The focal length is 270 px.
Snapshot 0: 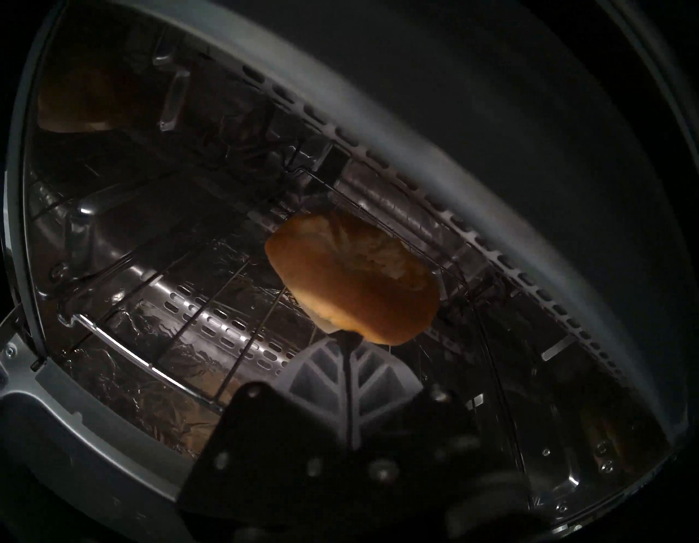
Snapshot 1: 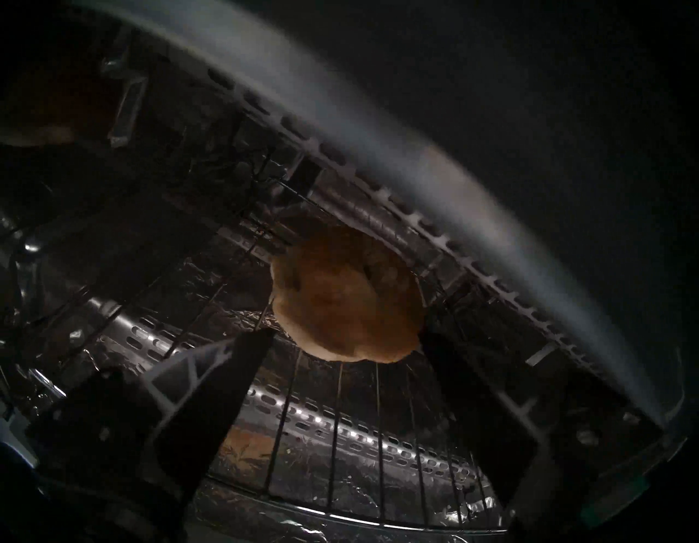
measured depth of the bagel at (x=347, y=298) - 14 cm.
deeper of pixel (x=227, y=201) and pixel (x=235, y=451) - Pixel (x=227, y=201).
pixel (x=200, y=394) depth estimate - 7 cm.
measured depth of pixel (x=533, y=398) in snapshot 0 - 21 cm.
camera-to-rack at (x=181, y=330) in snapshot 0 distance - 16 cm.
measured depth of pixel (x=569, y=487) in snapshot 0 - 13 cm.
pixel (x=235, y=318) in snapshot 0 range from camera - 18 cm.
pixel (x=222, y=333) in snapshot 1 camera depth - 18 cm.
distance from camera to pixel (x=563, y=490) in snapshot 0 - 13 cm.
